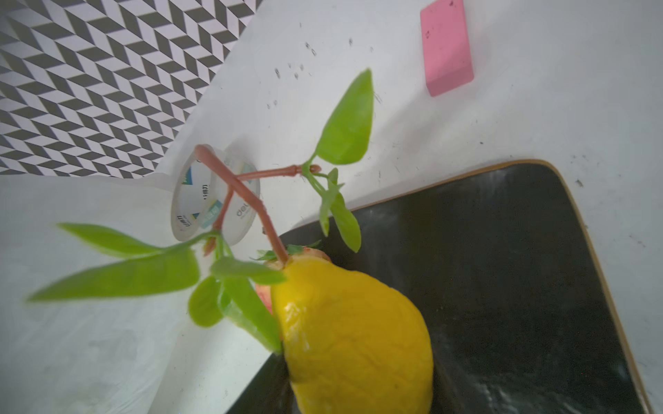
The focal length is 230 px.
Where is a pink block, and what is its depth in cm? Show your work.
Pixel: (447, 47)
Edge pixels: (423, 50), (469, 44)
Size in pixels = √((469 - 423)² + (50 - 44)²) = 46 px
True size ≈ 2.9 cm
Distance = focal length · true size / size in pixels = 230 · 2.9 / 46 = 14.5 cm
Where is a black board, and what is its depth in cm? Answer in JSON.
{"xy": [502, 268], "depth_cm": 11.8}
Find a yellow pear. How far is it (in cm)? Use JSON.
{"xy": [358, 333], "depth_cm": 6.9}
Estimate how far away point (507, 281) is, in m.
0.116
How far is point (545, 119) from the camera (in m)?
0.125
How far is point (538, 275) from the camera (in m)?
0.110
